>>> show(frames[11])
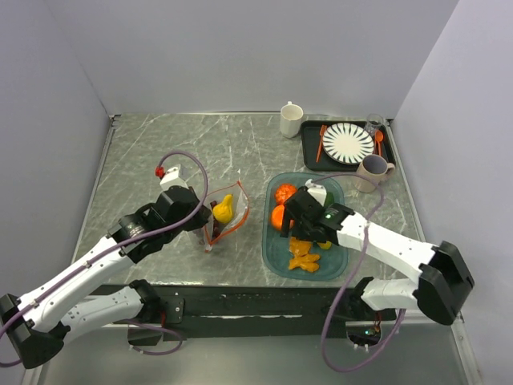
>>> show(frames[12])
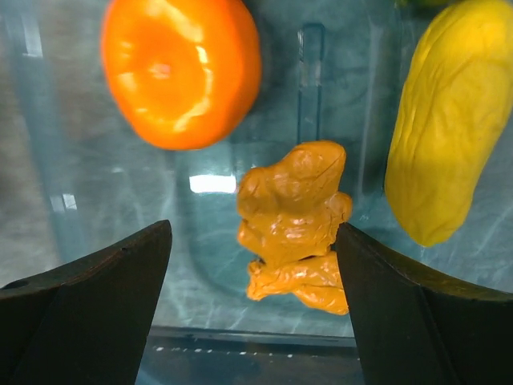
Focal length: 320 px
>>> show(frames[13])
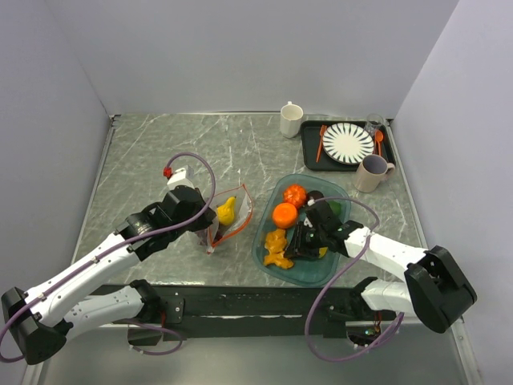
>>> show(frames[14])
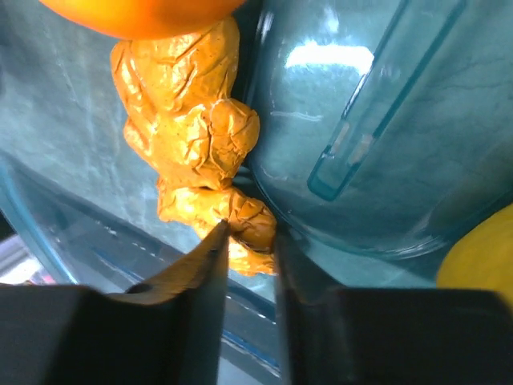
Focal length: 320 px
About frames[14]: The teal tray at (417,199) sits 11.4 cm from the camera.
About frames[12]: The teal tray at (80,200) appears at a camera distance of 24.8 cm.
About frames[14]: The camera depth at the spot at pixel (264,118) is 13.3 cm.
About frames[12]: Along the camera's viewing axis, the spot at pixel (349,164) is 20.4 cm out.
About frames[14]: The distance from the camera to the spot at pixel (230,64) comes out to 10.5 cm.
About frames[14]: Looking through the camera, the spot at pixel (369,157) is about 11.5 cm away.
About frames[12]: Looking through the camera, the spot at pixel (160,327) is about 28.3 cm away.
